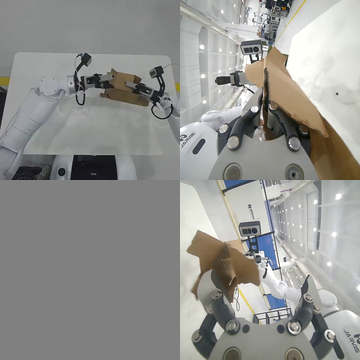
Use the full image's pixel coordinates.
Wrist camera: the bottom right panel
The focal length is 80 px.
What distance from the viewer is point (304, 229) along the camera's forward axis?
5.843 m

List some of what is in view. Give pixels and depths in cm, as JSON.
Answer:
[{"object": "grey metal base plate", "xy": [262, 343], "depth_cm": 4.9}]

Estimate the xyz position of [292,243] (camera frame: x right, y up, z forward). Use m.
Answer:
(2.042, 2.428, 7.483)

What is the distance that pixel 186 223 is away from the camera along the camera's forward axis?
26.5 centimetres

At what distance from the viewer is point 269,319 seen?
219.4 cm

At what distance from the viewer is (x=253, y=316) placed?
92.14 inches

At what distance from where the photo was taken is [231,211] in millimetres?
2413

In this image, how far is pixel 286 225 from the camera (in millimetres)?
7462

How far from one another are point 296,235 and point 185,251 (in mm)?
7459

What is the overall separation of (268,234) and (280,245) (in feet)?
15.919

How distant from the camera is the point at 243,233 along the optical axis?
24.8 centimetres

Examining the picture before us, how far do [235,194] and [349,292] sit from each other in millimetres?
6269

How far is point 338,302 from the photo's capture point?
4.593 m

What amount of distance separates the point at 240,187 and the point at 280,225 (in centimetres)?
599.8

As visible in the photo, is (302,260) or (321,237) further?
(302,260)

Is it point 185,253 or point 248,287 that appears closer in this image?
point 185,253

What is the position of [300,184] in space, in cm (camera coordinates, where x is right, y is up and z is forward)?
(171.3, 481.7, 441.0)

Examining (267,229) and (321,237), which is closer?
(267,229)
